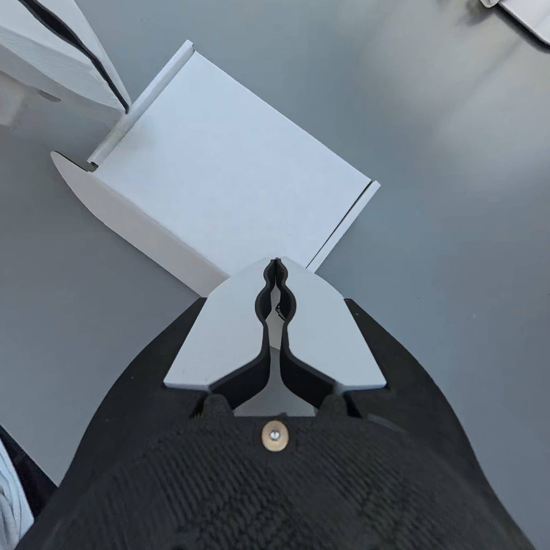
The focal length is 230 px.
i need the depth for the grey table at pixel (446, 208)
0.206m
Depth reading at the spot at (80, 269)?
0.192m
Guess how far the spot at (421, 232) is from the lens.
0.204m
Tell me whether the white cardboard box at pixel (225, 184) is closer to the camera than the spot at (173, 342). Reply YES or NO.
NO
